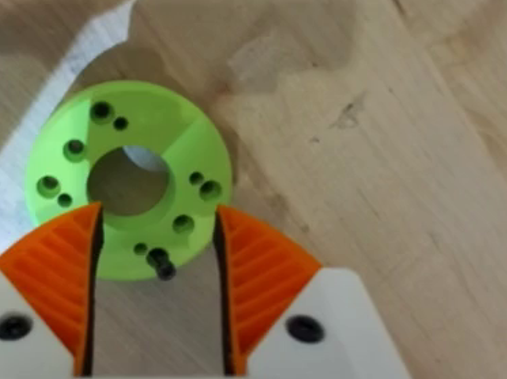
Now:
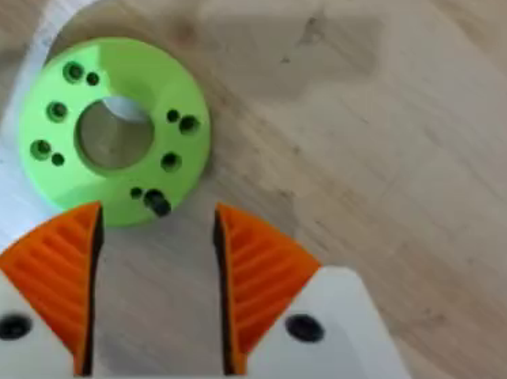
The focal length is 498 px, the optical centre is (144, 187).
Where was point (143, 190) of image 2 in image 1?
[148, 247]
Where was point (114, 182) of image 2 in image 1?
[119, 234]
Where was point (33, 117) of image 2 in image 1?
[46, 149]
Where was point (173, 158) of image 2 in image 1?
[185, 219]
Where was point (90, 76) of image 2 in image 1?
[119, 121]
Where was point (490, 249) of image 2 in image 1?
[457, 352]
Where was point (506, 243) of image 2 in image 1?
[472, 349]
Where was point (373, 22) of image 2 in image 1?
[407, 119]
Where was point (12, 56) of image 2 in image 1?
[34, 77]
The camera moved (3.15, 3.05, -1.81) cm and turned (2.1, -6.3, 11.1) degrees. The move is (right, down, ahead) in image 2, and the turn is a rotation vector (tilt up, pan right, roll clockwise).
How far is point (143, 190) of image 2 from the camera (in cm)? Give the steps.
Same point in image 1: (148, 247)
Lens distortion: small
Without the rotation = (148, 247) rotated by (-2.1, 6.3, -11.1) degrees = (216, 259)
Disparity in x = 216 - 143 = 73 px
Pixels from centre = 216 - 144 = 72 px
Depth = (focal length * move right - pixels from centre * move ahead) / disparity = (498 * 3.15 - 72 * (-1.81)) / 73 = (1568.7 - (-130.32)) / 73 = 1699.02 / 73 = 23.3 cm
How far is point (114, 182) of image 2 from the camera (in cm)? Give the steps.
Same point in image 1: (119, 234)
Lens distortion: small
Without the rotation = (119, 234) rotated by (-2.1, 6.3, -11.1) degrees = (185, 251)
Disparity in x = 185 - 114 = 71 px
Pixels from centre = 185 - 144 = 41 px
Depth = (focal length * move right - pixels from centre * move ahead) / disparity = (498 * 3.15 - 41 * (-1.81)) / 71 = (1568.7 - (-74.21)) / 71 = 1642.91 / 71 = 23.1 cm
